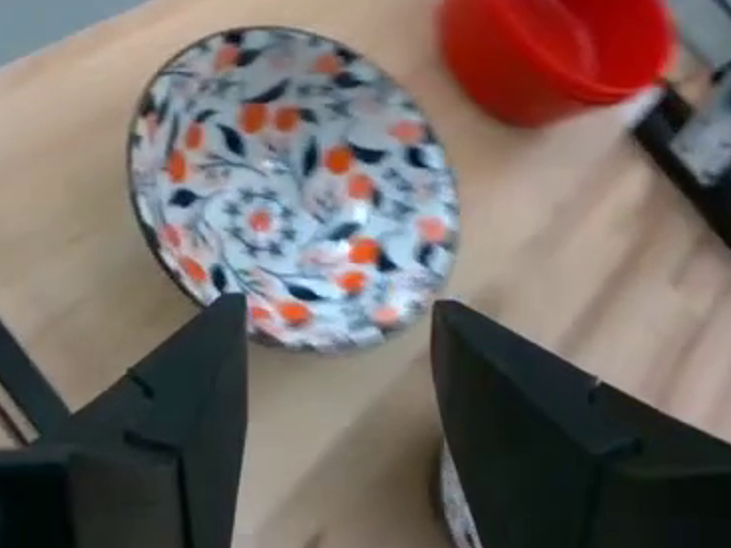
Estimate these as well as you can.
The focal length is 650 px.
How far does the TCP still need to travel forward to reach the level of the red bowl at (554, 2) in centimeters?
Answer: roughly 29.5cm
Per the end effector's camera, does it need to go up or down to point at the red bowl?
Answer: up
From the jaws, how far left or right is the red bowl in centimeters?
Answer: 14.2cm to the right
